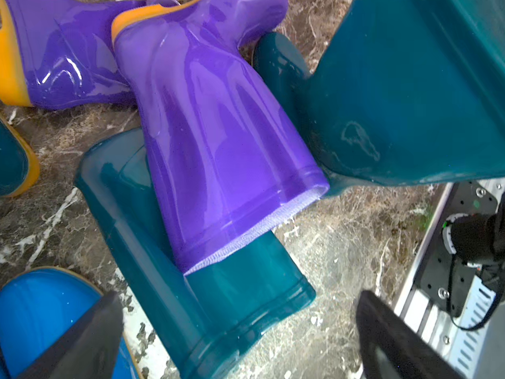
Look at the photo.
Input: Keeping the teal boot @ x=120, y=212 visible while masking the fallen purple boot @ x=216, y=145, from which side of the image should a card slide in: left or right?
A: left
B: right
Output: B
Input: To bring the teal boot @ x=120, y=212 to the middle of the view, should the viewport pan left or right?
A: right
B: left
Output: B
